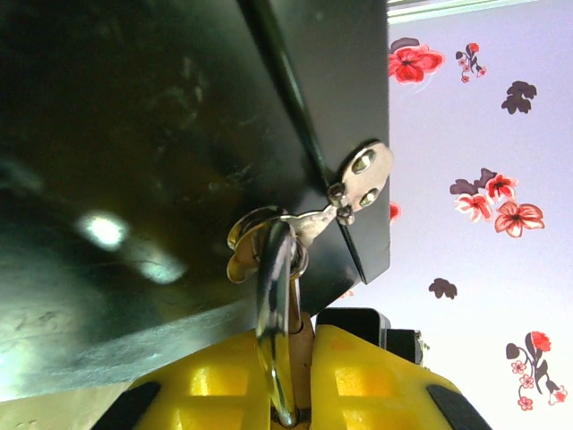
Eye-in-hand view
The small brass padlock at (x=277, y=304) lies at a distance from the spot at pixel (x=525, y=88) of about 68.7 centimeters.
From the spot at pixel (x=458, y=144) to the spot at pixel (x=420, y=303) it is 27.3 centimeters.
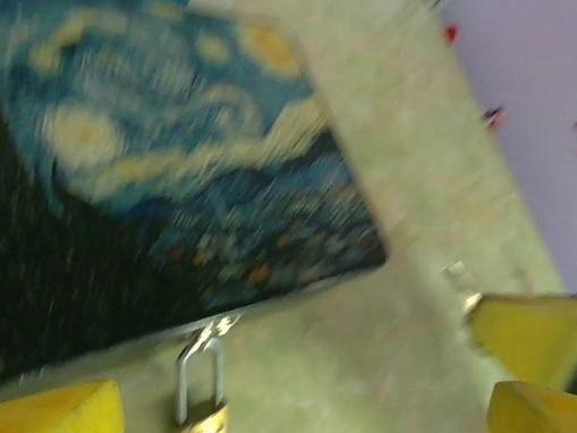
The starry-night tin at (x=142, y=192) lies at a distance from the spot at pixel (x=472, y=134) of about 53.6 centimeters.
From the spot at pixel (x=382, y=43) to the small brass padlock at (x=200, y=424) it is 51.1 centimeters.
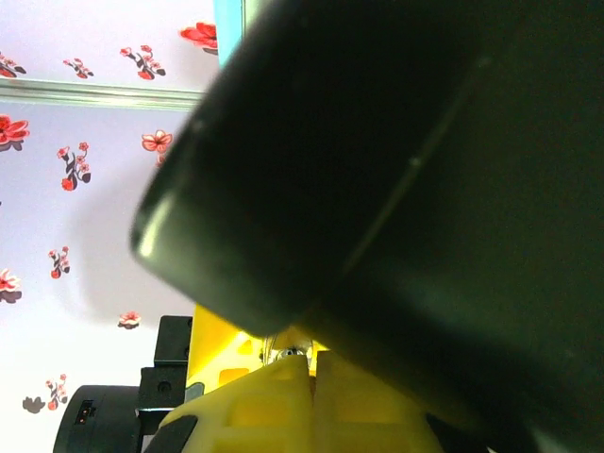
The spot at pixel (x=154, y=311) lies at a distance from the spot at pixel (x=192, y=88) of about 51.3 centimeters.
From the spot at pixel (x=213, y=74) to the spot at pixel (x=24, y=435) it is 83.2 centimeters.
